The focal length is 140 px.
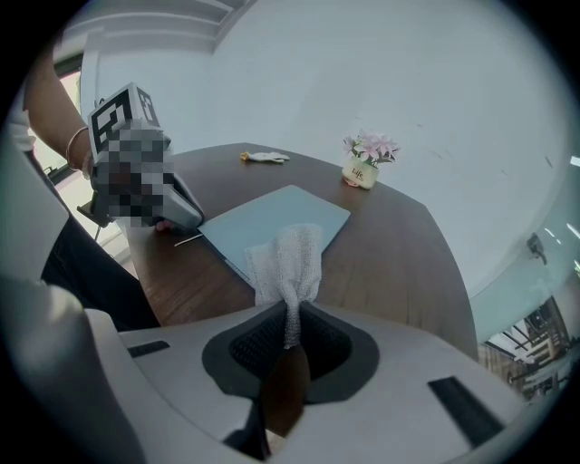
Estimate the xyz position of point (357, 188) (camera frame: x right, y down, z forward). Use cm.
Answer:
(22.5, -15.3, 43.4)

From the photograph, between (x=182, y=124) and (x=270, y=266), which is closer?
(x=270, y=266)

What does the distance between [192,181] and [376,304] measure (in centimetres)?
46.9

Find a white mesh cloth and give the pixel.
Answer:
(288, 262)

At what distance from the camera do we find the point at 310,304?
0.316 ft

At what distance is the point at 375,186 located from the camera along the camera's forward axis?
519mm

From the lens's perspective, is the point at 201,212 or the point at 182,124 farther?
the point at 182,124

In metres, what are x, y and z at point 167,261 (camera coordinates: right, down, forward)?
(-0.157, 0.035, 0.137)

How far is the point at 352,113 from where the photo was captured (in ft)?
1.656

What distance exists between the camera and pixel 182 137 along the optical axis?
2.632ft

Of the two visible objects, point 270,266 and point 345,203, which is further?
point 345,203

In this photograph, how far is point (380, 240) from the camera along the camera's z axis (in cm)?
23.3

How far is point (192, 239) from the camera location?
0.550ft

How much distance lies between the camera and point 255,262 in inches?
5.50

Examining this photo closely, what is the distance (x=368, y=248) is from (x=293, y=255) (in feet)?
0.498

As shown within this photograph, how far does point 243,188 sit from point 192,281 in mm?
238

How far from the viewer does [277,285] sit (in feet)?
0.381

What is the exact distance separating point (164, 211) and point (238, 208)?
11.2 cm
